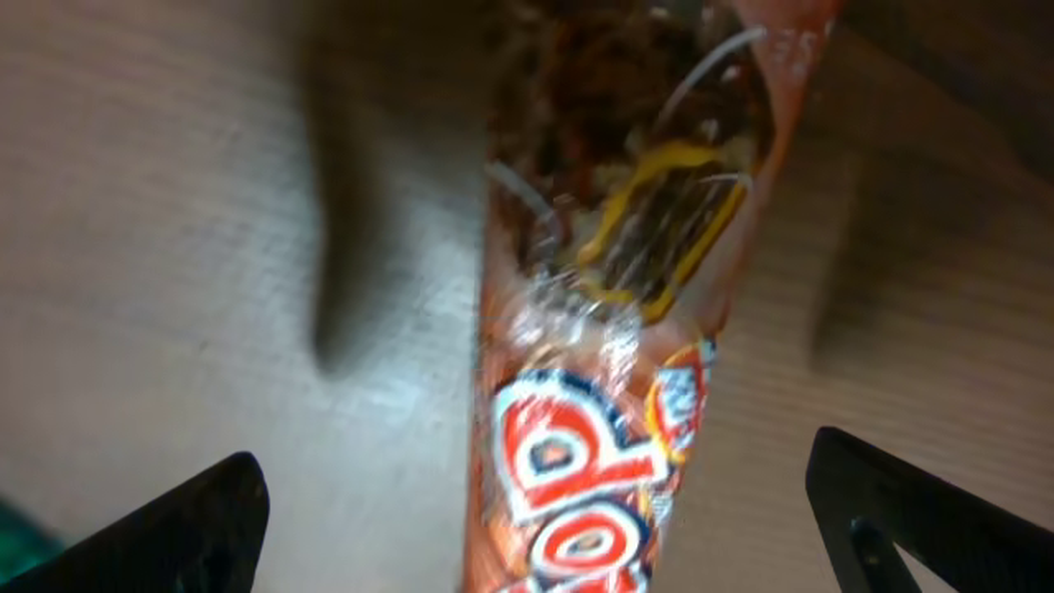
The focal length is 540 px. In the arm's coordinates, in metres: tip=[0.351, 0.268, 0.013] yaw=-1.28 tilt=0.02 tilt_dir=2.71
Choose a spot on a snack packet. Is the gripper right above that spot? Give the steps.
Snack packet: pixel (595, 410)
Where the gripper would land: (521, 490)
Error right in the picture ≈ 0.011 m
Error up in the picture ≈ 0.026 m
Picture right, in the arm's axes = (cos(yaw), sin(yaw)) = (cos(-1.28), sin(-1.28)) = (0.287, -0.958)
Picture up, in the arm's axes = (-sin(yaw), cos(yaw)) = (0.958, 0.287)
Move = error right × picture right + error up × picture up = 0.011 × (0.287, -0.958) + 0.026 × (0.958, 0.287) = (0.028, -0.003) m
Target = tip + move = (0.351, 0.268) + (0.028, -0.003) = (0.379, 0.265) m
Length of the move = √(0.028² + (-0.003)²) = 0.028 m
Lined up (within 0.02 m)? 0.028 ≥ 0.02, so no
